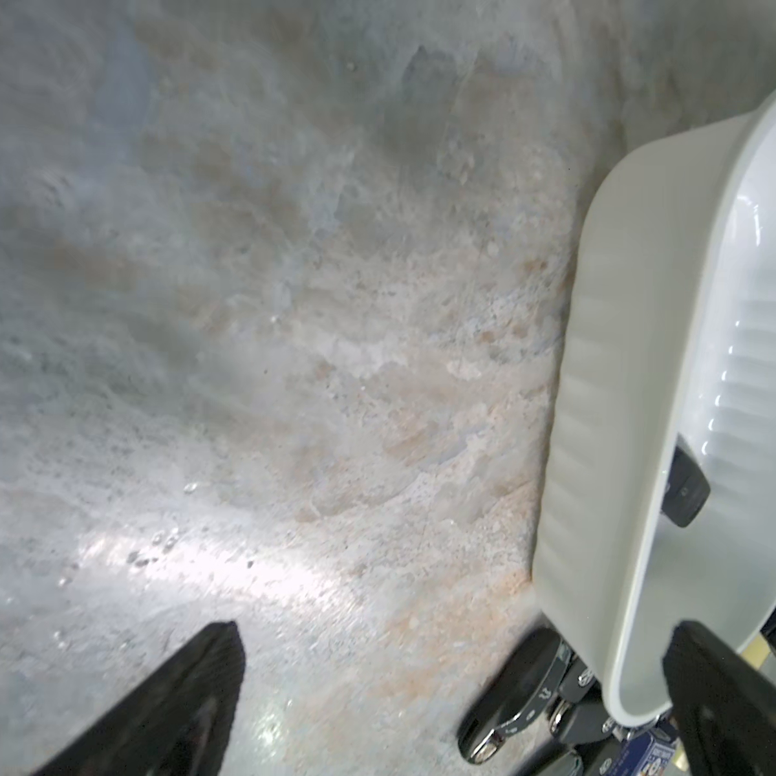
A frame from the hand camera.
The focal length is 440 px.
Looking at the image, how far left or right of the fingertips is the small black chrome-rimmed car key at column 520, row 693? Looks like 1.5 inches right.
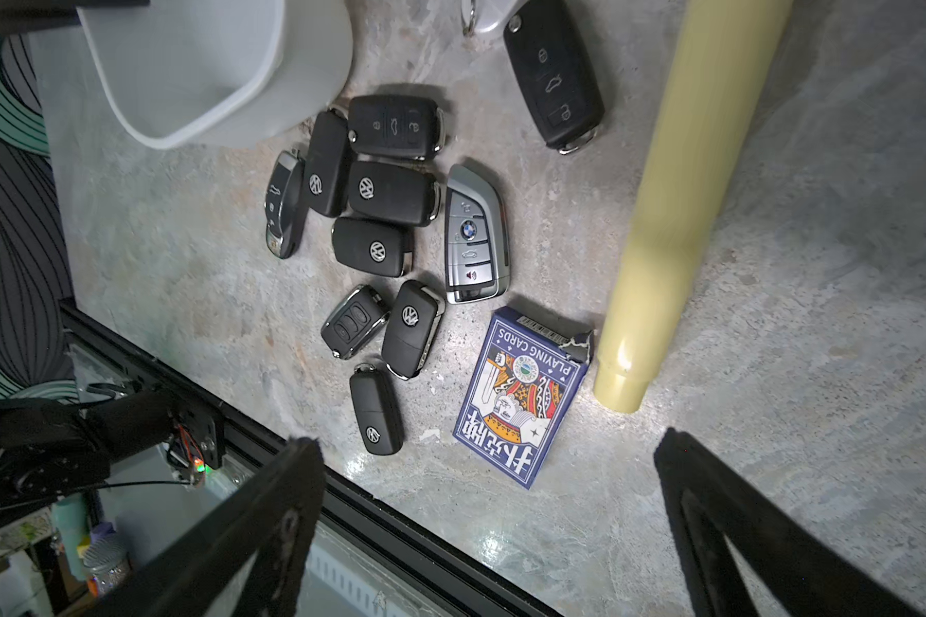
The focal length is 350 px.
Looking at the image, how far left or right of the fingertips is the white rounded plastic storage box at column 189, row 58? Looks like 9.0 inches left.
